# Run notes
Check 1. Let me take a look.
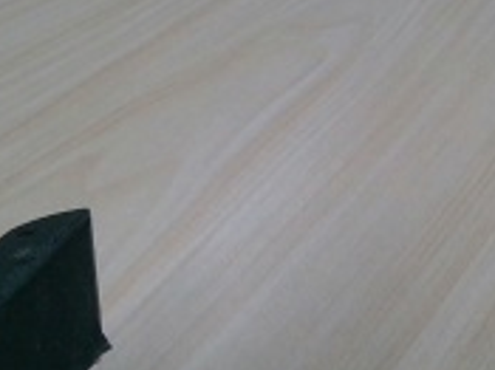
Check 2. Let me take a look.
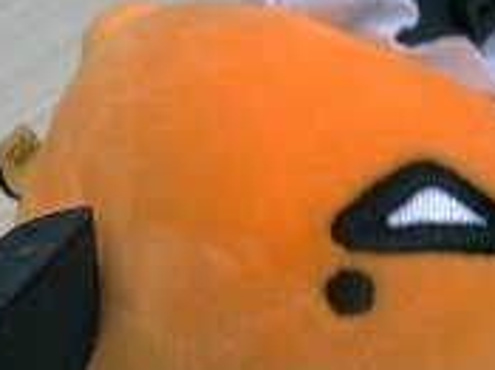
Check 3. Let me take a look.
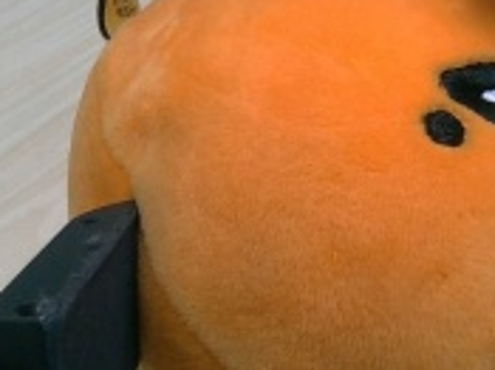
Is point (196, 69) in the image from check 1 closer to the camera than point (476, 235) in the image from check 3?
no

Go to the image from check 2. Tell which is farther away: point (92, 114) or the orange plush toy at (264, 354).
point (92, 114)

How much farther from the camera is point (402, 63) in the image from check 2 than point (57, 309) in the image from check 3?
30 mm

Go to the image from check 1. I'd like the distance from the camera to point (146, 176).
189 mm

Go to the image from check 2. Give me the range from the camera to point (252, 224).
83 mm

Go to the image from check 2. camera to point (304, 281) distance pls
80 mm

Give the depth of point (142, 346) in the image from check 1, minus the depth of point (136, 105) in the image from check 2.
53 mm

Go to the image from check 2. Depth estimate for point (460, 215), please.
82 mm

